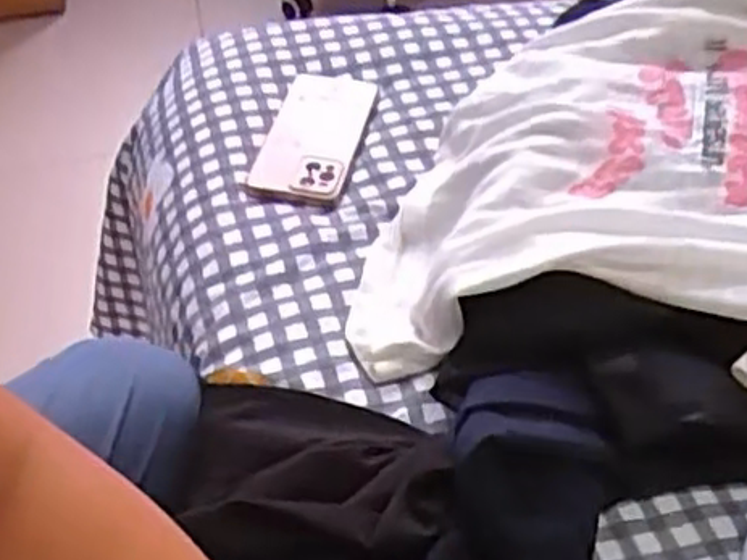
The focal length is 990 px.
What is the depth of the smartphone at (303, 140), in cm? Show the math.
Edge pixels: (344, 75), (294, 202)
True size parallel to the image plane ≈ 10.8 cm
Size in pixels = √((344 - 294)² + (202 - 75)²) = 136 px
Depth = focal length × true size / size in pixels = 990 × 10.8 / 136 = 78.6 cm
